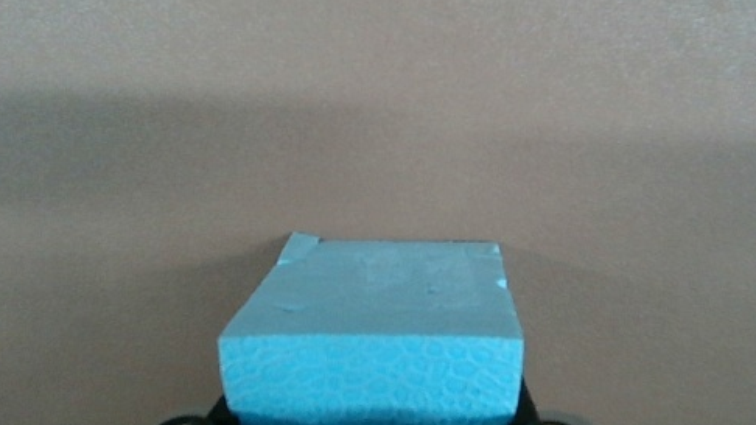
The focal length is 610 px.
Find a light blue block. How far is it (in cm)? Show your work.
Pixel: (372, 357)
Endpoints: (224, 384), (518, 384)
Apparent span = 518 - 224 = 294 px
Actual span ≈ 5.6 cm
Depth = focal length × actual span / apparent span = 610 × 5.6 / 294 = 11.6 cm
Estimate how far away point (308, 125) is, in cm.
16.5
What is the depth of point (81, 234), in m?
0.169
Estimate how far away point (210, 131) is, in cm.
16.5
